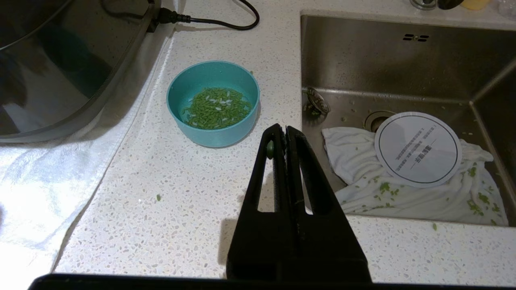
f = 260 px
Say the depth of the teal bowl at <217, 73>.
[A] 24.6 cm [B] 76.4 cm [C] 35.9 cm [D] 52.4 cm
[C]
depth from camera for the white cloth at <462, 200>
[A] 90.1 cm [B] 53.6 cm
[B]
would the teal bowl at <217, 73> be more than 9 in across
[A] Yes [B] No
[B]
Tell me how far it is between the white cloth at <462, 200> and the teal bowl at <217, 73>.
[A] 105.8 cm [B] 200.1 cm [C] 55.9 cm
[C]
